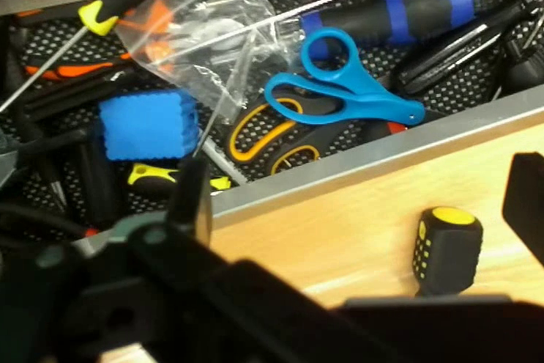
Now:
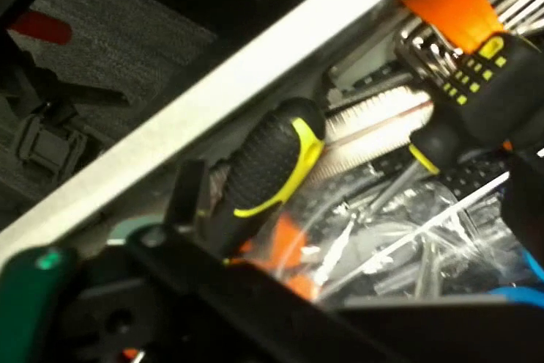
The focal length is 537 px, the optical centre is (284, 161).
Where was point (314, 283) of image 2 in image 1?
[170, 47]
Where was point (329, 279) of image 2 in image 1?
[181, 47]
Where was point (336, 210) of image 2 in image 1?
[197, 5]
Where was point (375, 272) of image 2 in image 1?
[213, 49]
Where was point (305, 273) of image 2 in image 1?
[166, 40]
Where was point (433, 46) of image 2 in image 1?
out of view
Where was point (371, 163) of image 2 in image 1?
out of view
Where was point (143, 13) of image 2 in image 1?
out of view
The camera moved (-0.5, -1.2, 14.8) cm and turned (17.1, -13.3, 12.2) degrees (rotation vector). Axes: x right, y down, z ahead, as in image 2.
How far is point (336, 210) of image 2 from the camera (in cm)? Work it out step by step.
Match in image 1: (197, 5)
Lens distortion: small
Corrected for the turn = (197, 5) rotated by (-17.1, 13.3, -12.2) degrees = (311, 178)
Parallax in y = 178 - 210 = -32 px
Pixels from centre = 178 - 161 = 17 px
Depth = (focal length * move down - pixels from centre * move ahead) / parallax = (537 * (-1.2) - 17 * 14.8) / (-32) = (-644.4 - 251.6) / (-32) = -896 / (-32) = 28.0 cm
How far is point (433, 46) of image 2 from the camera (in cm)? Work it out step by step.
Match in image 1: out of view, so can't triangulate
Estimated depth ~ 24.8 cm
